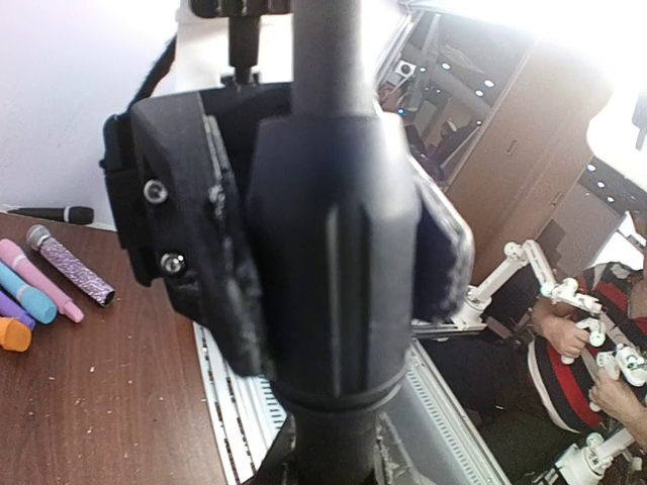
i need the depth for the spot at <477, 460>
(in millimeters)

approximately 609 millimeters

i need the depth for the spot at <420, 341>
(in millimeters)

approximately 906 millimeters

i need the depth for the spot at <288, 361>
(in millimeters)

approximately 53 millimeters

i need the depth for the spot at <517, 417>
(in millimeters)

approximately 794 millimeters

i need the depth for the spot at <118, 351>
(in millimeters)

approximately 463 millimeters

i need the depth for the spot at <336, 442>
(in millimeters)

approximately 58 millimeters

